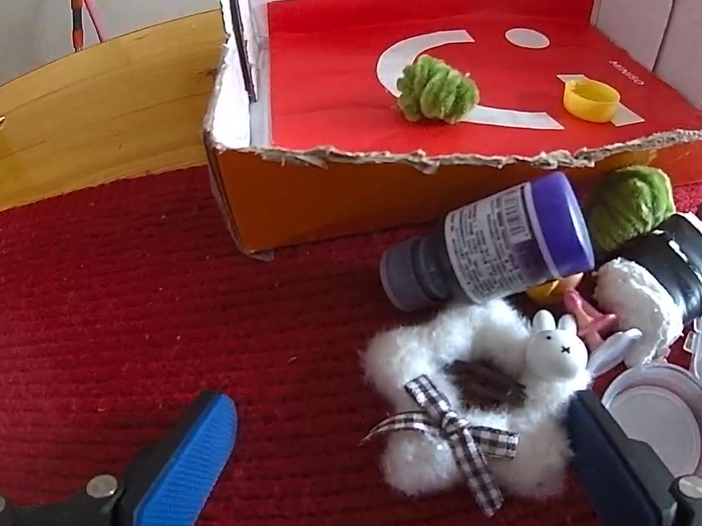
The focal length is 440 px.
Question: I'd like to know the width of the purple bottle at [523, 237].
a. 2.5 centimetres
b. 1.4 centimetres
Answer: a. 2.5 centimetres

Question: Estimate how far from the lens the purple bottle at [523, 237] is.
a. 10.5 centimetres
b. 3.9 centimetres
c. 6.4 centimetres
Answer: a. 10.5 centimetres

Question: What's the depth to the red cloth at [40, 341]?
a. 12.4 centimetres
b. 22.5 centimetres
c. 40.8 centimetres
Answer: a. 12.4 centimetres

